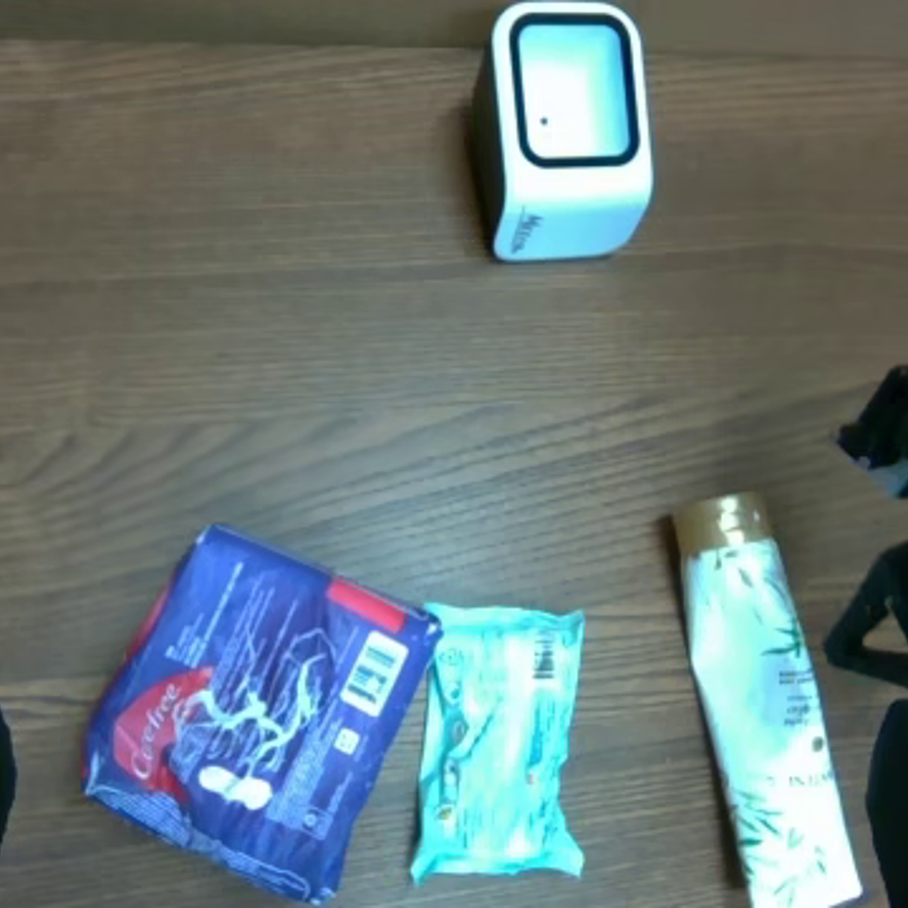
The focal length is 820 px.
[INFO] lateral correction for the white barcode scanner: Right.
[INFO] side offset from the jaws to the teal packet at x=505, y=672: Right by 3.8 cm.
[INFO] forward distance from the jaw tips along the gripper's pointing direction to the teal packet: 24.2 cm.
[INFO] vertical gripper jog to the white barcode scanner in wrist frame: Up by 5.5 cm.
